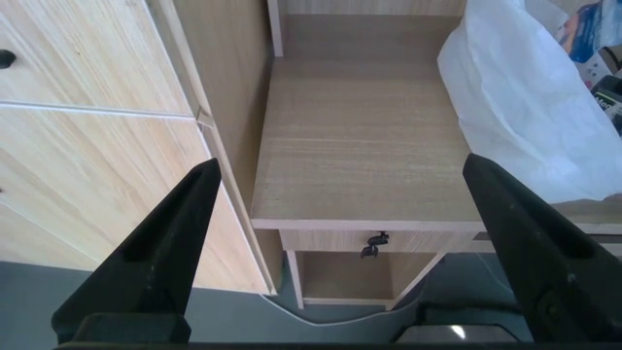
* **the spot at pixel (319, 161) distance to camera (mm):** 445
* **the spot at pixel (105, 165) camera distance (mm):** 446
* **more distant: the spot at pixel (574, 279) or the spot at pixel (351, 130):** spot at pixel (351, 130)
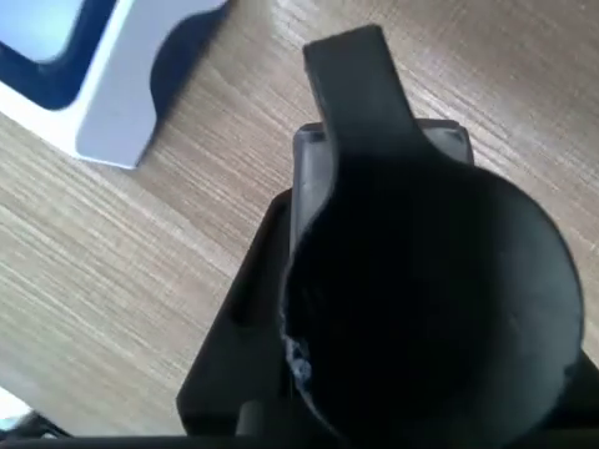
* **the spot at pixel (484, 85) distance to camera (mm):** 173
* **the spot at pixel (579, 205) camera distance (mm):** 174
